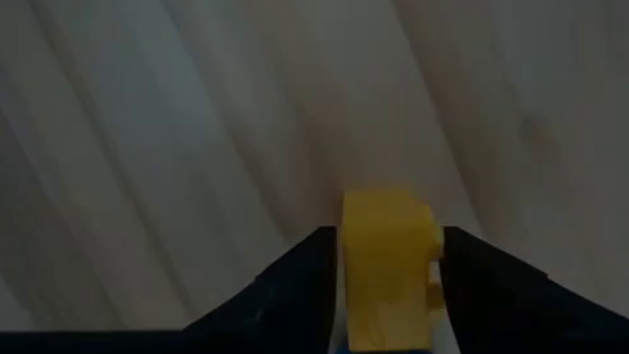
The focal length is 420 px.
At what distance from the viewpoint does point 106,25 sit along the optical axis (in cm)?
12.1

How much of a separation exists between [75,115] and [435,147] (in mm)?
105

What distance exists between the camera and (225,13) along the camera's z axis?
0.116 meters

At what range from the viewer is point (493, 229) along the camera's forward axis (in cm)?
12.0

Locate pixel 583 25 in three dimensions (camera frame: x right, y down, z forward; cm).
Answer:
(7.3, -4.1, 10.6)

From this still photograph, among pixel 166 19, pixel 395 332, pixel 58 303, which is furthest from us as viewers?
pixel 58 303

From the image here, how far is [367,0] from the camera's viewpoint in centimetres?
11.1

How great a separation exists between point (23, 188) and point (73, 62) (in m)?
0.042

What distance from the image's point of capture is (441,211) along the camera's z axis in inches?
4.77

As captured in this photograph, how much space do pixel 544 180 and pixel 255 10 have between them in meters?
0.095

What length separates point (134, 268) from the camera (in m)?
0.136

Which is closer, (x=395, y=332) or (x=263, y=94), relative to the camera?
(x=395, y=332)

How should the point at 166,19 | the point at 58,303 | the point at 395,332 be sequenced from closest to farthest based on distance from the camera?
the point at 395,332 → the point at 166,19 → the point at 58,303

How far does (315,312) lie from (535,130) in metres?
0.081

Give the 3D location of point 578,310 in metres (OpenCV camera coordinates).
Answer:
(0.040, 0.020, 0.060)

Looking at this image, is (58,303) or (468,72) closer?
(468,72)

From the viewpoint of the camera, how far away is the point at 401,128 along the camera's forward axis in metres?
0.117

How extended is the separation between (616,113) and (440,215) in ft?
0.187

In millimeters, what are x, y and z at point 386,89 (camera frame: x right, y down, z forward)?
(20, -24, 115)

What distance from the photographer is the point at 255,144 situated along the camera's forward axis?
0.123 m

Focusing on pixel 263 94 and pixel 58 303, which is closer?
pixel 263 94

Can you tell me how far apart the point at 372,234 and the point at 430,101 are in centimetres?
4.4

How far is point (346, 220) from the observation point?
99mm
